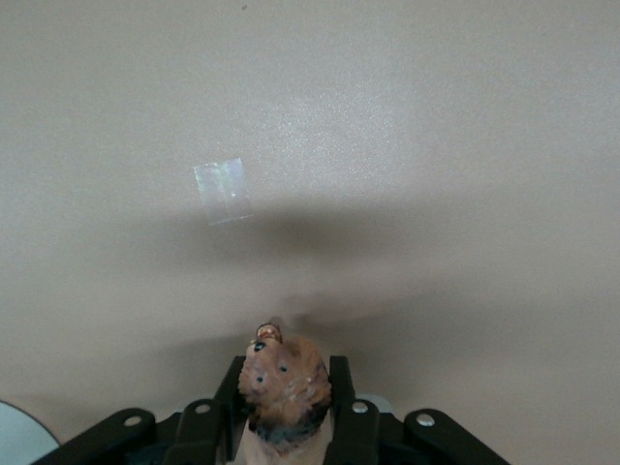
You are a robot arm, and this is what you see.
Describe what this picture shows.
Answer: A black gripper holds a small brown figurine over a plain pale surface, with a clear patch lying on it and part of a pale round object in the lower left corner.
What's the camera depth reading for the spot at (46, 182)?
Answer: ~18.6 cm.
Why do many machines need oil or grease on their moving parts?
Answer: It reduces friction, so the parts move smoothly and wear out more slowly.
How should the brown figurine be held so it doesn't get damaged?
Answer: Gently but firmly, by its sides.
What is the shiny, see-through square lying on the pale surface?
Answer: It looks like a small piece of clear tape or plastic film.
Is the camera closer to the spot at (201, 191) than to the spot located at (282, 393)? True or false?
Answer: False.
What distance separates the spot at (330, 351) from the camera?
Answer: ~20.1 cm.
